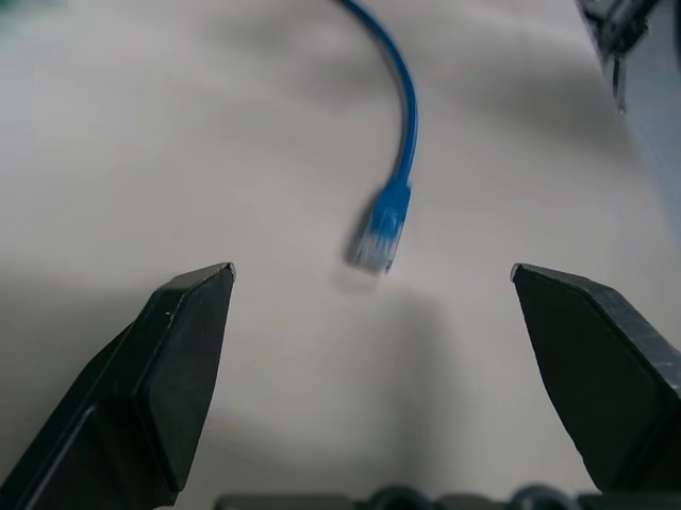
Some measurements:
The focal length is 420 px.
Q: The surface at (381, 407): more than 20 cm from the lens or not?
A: No
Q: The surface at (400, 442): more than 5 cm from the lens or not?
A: Yes
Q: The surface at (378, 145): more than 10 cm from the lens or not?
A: Yes
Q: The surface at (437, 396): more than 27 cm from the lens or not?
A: No
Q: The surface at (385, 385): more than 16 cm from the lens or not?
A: No
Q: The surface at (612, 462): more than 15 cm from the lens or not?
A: No
